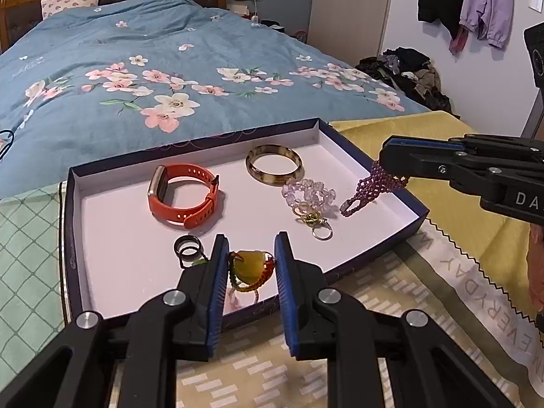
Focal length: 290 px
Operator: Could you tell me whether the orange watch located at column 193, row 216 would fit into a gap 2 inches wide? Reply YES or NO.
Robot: NO
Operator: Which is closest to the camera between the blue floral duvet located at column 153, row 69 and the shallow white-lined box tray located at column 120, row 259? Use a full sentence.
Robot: Of the blue floral duvet located at column 153, row 69 and the shallow white-lined box tray located at column 120, row 259, the lower depth value goes to the shallow white-lined box tray.
